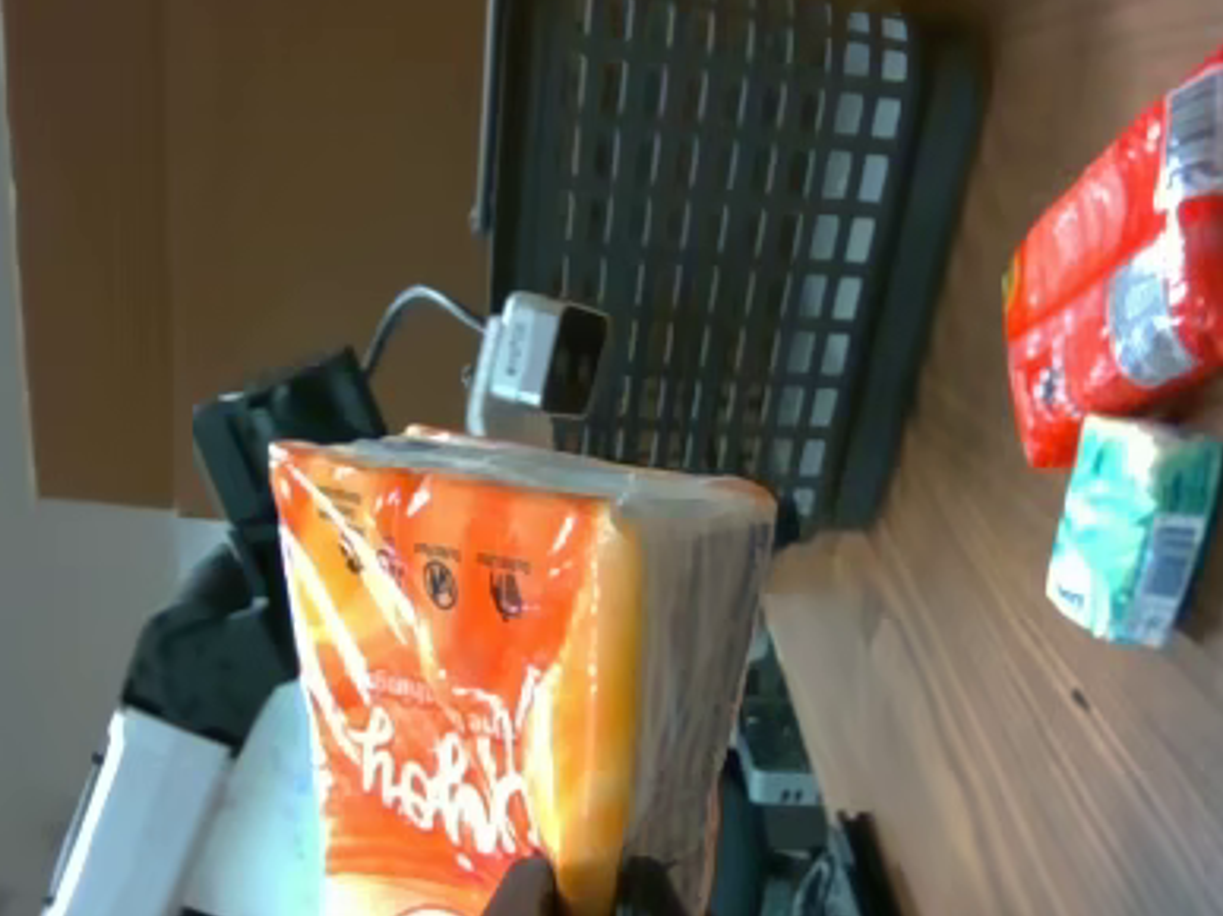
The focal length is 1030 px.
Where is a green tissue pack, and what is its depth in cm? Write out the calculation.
Pixel: (1148, 469)
Endpoints: (1106, 636), (1159, 425)
Size in pixels = √((1159 − 1106)² + (636 − 425)²) = 218 px
Real size ≈ 7.3 cm
Depth = focal length × real size ÷ size in pixels = 1030 × 7.3 ÷ 218 = 34.5 cm
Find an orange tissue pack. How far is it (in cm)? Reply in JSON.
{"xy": [523, 579], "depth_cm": 9.3}
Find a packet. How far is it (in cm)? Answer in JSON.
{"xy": [1155, 273], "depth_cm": 32.9}
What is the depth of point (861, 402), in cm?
66.0
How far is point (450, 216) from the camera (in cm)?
90.0
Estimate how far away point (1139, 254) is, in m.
0.34
